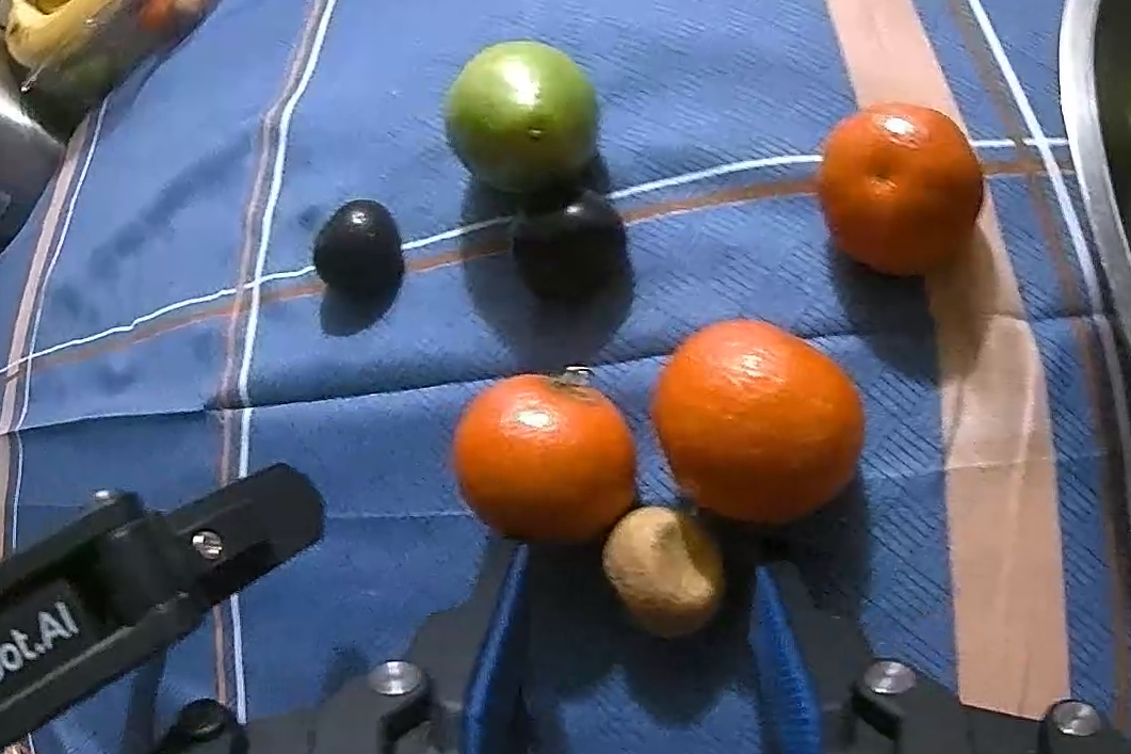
Determine whether the small brown fruit at pixel (x=662, y=557) is narrower than 1 centimeter.
No.
The green fruit at pixel (x=519, y=109) and the small brown fruit at pixel (x=662, y=557): distance?
9.5 centimeters.
